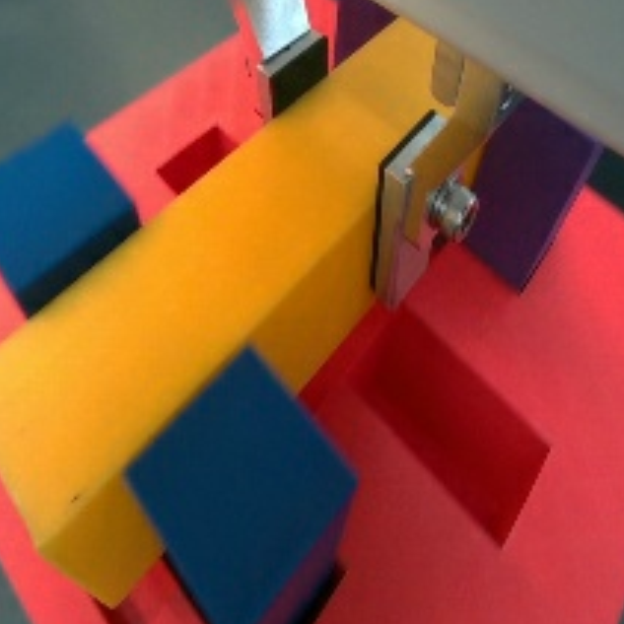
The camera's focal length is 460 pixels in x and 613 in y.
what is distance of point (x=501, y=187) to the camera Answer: About 15.8cm from the camera.
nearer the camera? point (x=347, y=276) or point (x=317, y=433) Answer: Point (x=317, y=433).
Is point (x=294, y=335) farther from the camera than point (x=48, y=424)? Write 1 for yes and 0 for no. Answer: 1
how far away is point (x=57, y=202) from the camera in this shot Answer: 10.5cm from the camera.
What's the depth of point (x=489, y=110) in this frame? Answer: Around 10.1cm.
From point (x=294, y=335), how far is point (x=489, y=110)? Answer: About 5.8cm.
